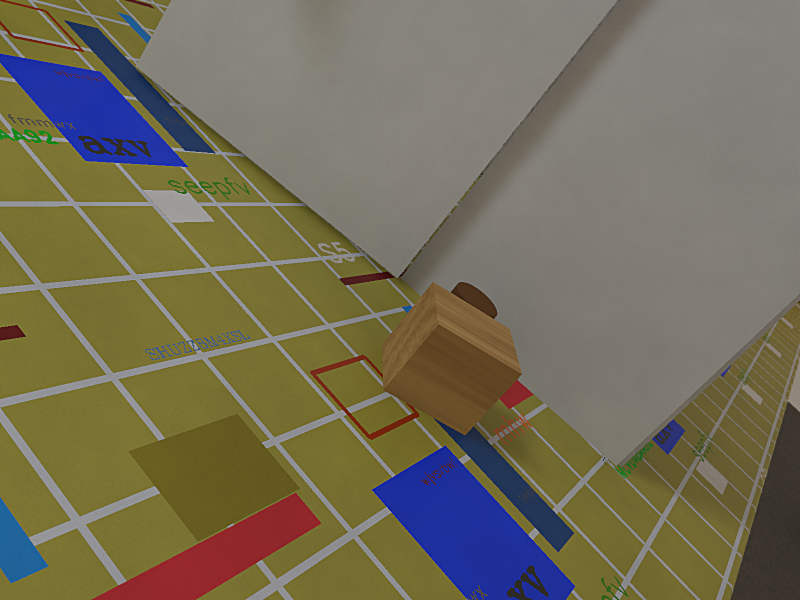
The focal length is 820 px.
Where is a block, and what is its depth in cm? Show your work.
Location: (449, 359)
Opposite edges: (395, 328), (502, 393)
Span in the image = sqrt((502 - 395)**2 + (393 - 328)**2) = 125 px
Physical span ~ 5.7 cm
Depth = focal length * physical span / span in the image = 820 * 5.7 / 125 = 37.4 cm
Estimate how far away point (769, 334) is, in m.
1.054
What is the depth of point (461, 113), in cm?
41.8
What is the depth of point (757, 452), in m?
0.629
